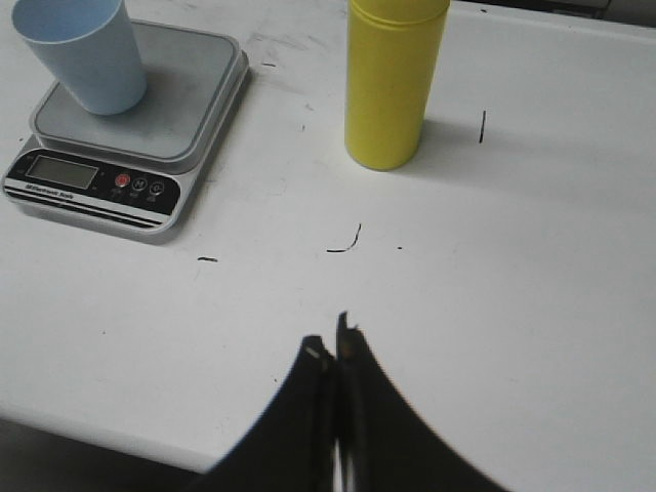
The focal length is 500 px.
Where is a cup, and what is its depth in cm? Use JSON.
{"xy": [83, 38], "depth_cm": 33.4}
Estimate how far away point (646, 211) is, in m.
0.403
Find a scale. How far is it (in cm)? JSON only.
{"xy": [119, 174], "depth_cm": 40.2}
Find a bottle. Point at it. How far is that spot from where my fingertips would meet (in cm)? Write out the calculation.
Where the fingertips would meet: at (337, 372), depth ~ 11.7 cm
Bottle: at (395, 35), depth ~ 30.5 cm
Ahead = object depth - fingertip depth = 30.5 - 11.7 = 18.8 cm
Right of the fingertips ~ 3.9 cm
Down from the fingertips ~ -15.1 cm
Total distance = sqrt(ahead**2 + right**2 + down**2) = sqrt(18.8**2 + 3.9**2 + (-15.1)**2) = 24.4 cm
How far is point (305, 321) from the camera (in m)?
0.364
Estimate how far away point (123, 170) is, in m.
0.403
